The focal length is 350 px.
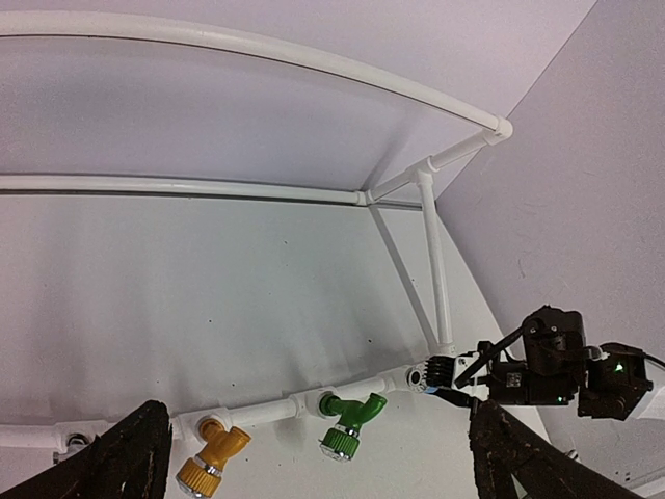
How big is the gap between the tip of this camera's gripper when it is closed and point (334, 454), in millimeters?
283

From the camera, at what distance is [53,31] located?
0.192m

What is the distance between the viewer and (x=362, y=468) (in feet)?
1.397

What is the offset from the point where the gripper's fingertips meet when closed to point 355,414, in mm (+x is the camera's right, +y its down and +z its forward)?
(35, 131, 255)

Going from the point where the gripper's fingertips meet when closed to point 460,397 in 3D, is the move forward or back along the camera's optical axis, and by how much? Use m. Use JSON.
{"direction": "forward", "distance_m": 0.286}

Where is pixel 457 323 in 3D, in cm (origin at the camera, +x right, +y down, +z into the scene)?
(27.9, 16.7, 68.7)

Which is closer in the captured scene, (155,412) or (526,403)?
(155,412)

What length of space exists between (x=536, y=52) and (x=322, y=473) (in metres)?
0.878

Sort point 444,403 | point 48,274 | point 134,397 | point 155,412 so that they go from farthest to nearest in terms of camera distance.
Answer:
point 444,403 → point 48,274 → point 134,397 → point 155,412

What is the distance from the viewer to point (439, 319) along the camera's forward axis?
1.967ft

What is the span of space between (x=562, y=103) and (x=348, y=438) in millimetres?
774

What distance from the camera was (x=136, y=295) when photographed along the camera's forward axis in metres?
0.449

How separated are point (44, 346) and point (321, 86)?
572 millimetres

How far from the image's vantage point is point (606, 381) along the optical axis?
27.8 centimetres

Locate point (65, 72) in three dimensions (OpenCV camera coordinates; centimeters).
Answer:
(-36.9, -24.5, 37.5)

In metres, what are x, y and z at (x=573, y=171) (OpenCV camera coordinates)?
(0.532, -0.154, 0.615)

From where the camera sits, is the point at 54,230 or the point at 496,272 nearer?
the point at 54,230

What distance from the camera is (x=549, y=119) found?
65.6 centimetres

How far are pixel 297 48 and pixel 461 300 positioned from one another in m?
0.631

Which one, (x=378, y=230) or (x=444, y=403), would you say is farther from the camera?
(x=378, y=230)

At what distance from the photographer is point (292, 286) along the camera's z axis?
57.7 cm

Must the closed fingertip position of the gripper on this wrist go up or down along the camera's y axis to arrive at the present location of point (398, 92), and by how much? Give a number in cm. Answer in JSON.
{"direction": "up", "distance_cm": 22.4}

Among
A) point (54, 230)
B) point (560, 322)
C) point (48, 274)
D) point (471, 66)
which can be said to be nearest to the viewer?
point (560, 322)

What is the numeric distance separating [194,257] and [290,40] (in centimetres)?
36.5

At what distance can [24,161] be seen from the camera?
0.449 meters

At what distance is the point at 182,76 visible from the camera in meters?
0.460

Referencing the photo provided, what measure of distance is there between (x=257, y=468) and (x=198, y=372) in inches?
5.71
